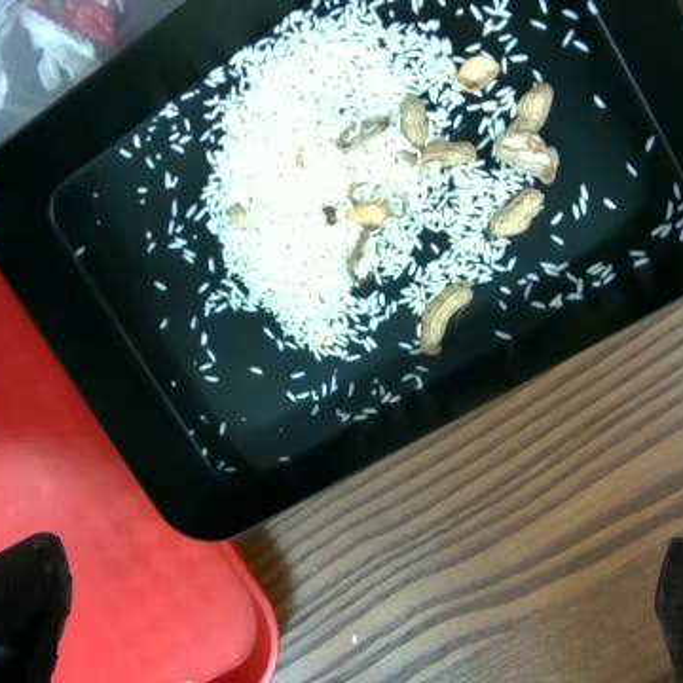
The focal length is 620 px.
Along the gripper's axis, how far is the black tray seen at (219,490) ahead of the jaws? ~164 millimeters.
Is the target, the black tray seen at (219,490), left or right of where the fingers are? Left.
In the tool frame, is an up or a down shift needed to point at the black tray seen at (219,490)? Down.
